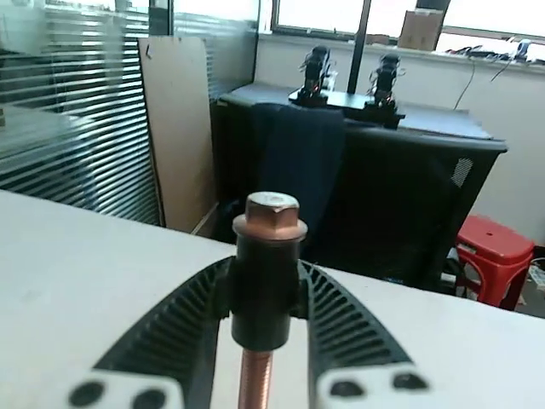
pixel (x=514, y=181) depth estimate (metres) = 2.28
depth to pixel (x=483, y=42) (metres) = 2.29
farther from viewpoint pixel (x=510, y=36) vs pixel (x=341, y=149) = pixel (x=510, y=36)
pixel (x=413, y=320) depth (from camera) (metres) = 0.49
